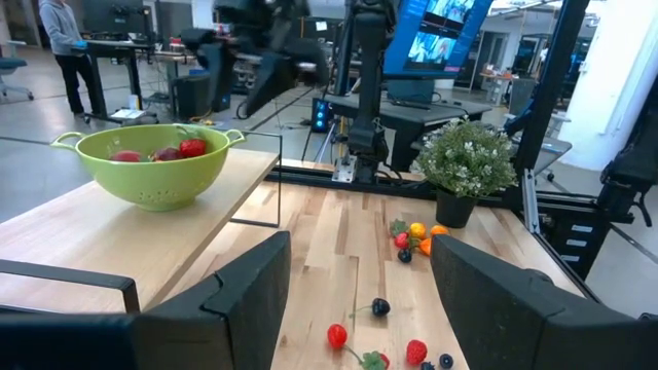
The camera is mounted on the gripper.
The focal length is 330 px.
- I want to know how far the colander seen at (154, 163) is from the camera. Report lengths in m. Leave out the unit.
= 0.31
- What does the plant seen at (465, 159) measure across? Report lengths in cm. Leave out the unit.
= 19
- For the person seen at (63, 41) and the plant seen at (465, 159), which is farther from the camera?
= person
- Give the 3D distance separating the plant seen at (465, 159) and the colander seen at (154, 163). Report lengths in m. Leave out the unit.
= 0.53
